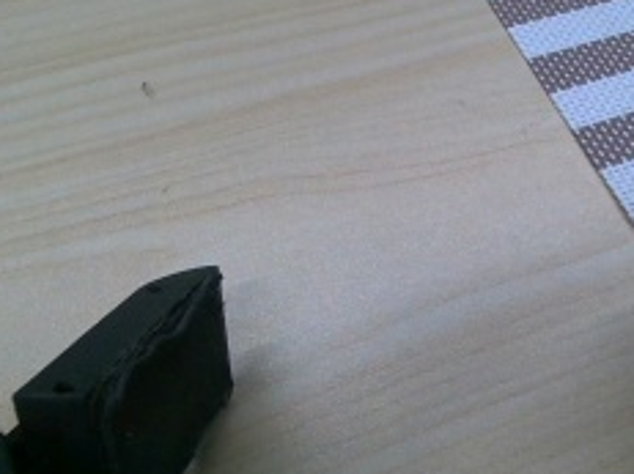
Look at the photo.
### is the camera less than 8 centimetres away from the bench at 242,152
No

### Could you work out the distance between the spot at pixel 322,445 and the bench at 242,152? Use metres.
0.065 metres

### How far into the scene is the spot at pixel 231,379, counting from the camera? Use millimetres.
106 millimetres

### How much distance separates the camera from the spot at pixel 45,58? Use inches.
6.1 inches

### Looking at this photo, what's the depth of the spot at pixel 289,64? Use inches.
5.7 inches

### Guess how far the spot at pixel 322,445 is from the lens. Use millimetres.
98 millimetres

